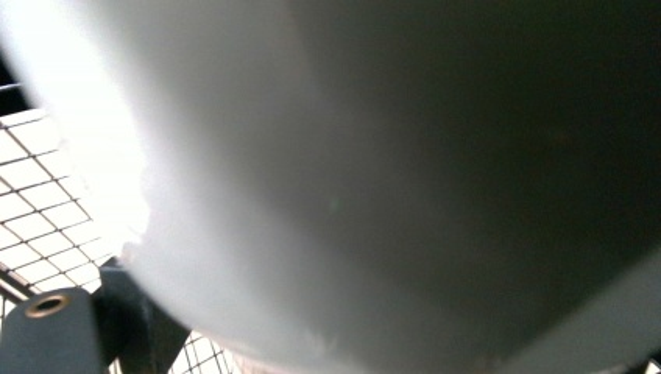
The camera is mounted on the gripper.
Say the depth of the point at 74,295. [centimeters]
Roughly 6.7 centimeters
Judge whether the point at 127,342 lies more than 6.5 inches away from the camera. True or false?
False
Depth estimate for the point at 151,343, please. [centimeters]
Roughly 7.3 centimeters
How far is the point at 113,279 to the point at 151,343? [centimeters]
Roughly 1.6 centimeters
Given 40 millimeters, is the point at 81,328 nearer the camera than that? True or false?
False
